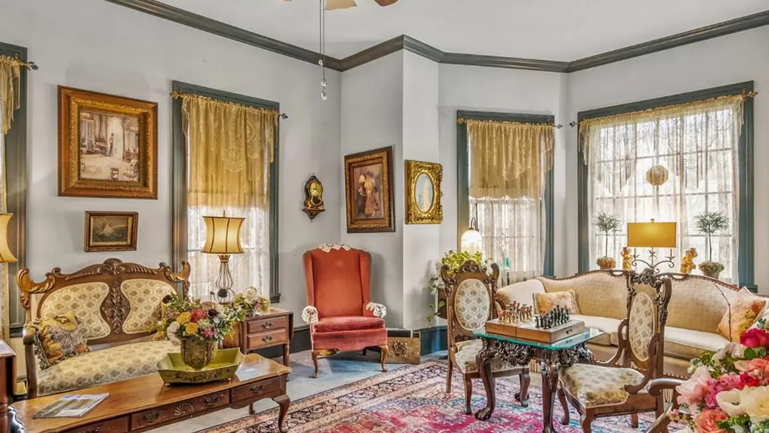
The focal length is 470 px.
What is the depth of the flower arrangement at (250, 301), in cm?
469.5
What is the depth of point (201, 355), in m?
3.00
